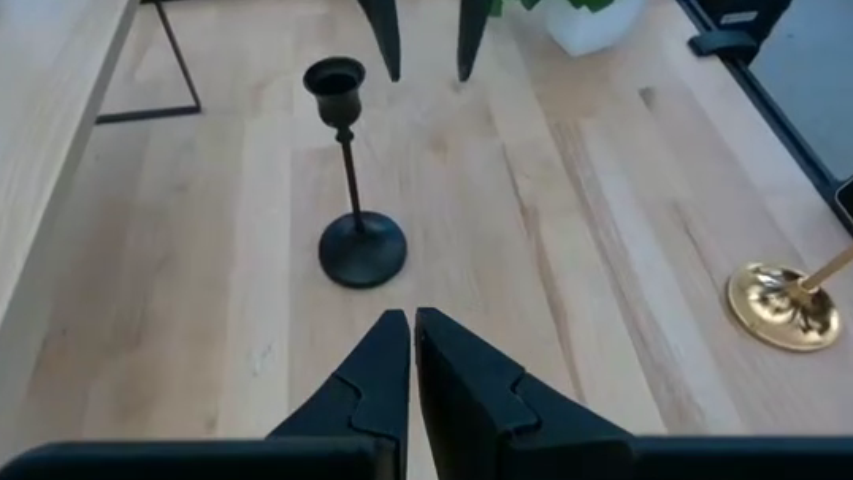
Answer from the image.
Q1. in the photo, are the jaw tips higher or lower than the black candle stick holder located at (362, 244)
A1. Lower.

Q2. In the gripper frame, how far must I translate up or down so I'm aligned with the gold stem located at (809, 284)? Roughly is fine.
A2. Down: 9 cm.

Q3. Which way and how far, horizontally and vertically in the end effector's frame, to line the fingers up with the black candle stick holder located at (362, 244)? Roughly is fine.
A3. Left: 1 cm, down: 8 cm.

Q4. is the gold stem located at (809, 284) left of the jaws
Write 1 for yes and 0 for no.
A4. 0

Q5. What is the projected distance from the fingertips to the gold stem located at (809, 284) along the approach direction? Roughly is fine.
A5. 21 cm.

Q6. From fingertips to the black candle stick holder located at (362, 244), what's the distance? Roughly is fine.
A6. 28 cm.

